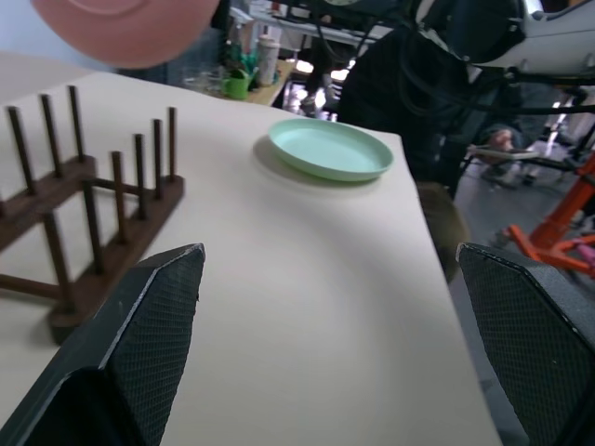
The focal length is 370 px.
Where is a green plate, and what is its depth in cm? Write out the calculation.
Location: (331, 149)
Edge pixels: (268, 137), (390, 164)
Size in pixels = √((390 − 268)² + (164 − 137)²) = 125 px
Physical size ≈ 19.0 cm
Depth = focal length × physical size / size in pixels = 370 × 19.0 / 125 = 56.2 cm
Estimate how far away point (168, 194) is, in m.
0.370
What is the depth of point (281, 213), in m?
0.411
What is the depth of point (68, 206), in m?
0.352
